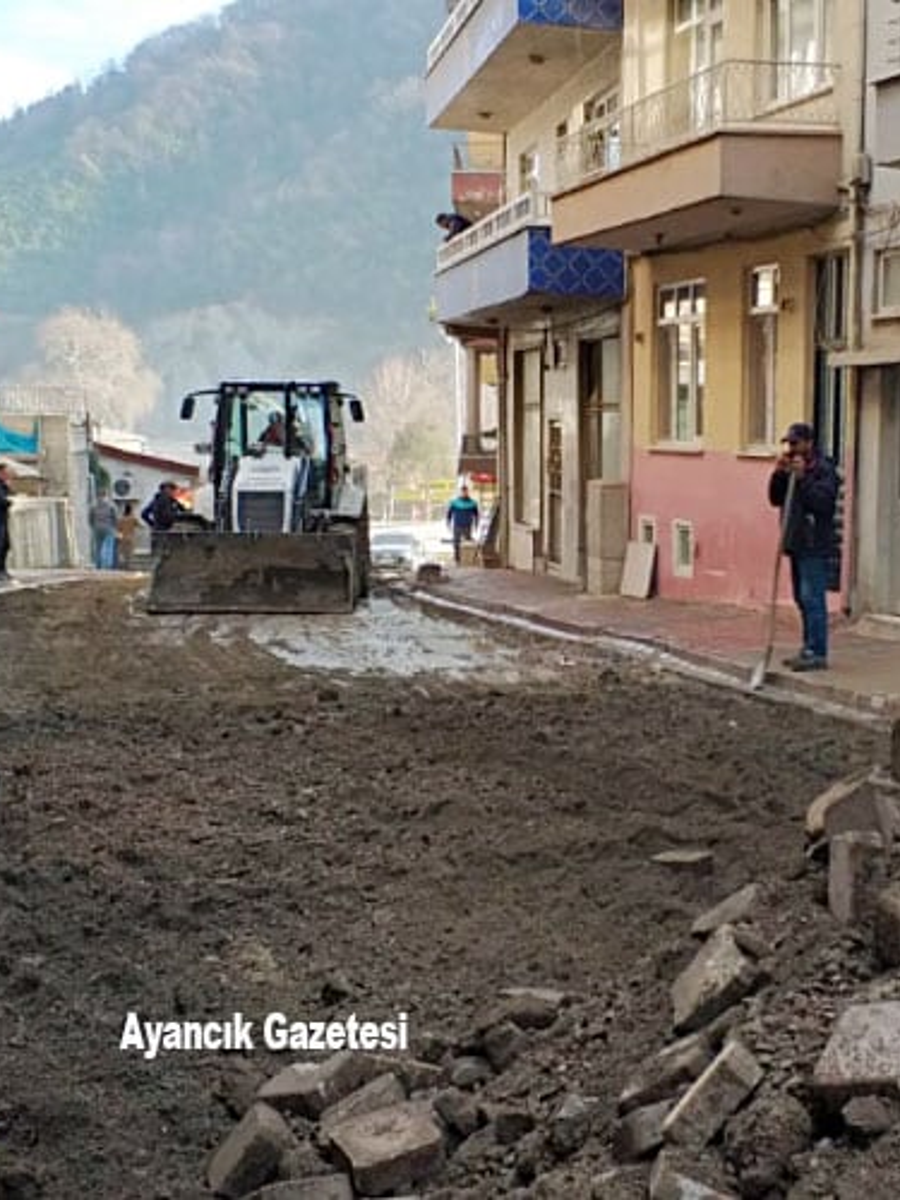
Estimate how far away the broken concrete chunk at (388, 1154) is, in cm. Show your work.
Opposite edges: (341, 1165), (444, 1131)
Physical size ≈ 25.2 cm
Size in the image = √((444 - 341)² + (1165 - 1131)²) = 108 px
Focal length ≈ 2020 px
Depth = focal length · physical size / size in the image = 2020 · 25.2 / 108 = 471.3 cm
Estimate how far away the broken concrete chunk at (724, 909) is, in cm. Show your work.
Opposite edges: (690, 932), (764, 887)
Physical size ≈ 24.7 cm
Size in the image = √((764 - 690)² + (932 - 887)²) = 87 px
Depth = focal length · physical size / size in the image = 2020 · 24.7 / 87 = 573.5 cm
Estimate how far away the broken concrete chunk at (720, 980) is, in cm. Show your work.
Opposite edges: (672, 1024), (756, 958)
Physical size ≈ 26.8 cm
Size in the image = √((756 - 672)² + (1024 - 958)²) = 107 px
Depth = focal length · physical size / size in the image = 2020 · 26.8 / 107 = 505.9 cm
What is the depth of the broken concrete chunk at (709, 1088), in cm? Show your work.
Opposite edges: (750, 1050), (665, 1147)
Physical size ≈ 28.0 cm
Size in the image = √((750 - 665)² + (1147 - 1050)²) = 129 px
Depth = focal length · physical size / size in the image = 2020 · 28.0 / 129 = 438.4 cm
